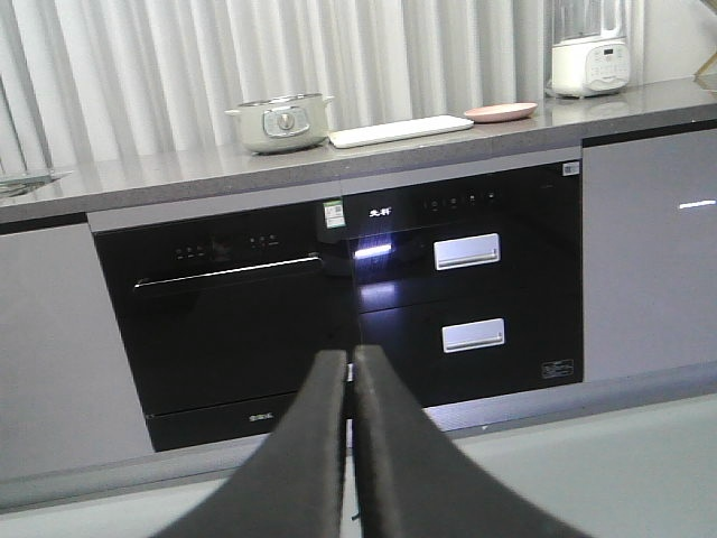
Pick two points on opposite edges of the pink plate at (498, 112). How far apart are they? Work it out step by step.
Real span ~ 17.4 cm
Opposite edges: (466, 116), (534, 109)
Span in the image = sqrt((534 - 466)**2 + (116 - 109)**2) = 68 px
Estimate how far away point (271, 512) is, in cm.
6.6
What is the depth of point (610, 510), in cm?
123.9
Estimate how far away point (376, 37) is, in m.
1.831
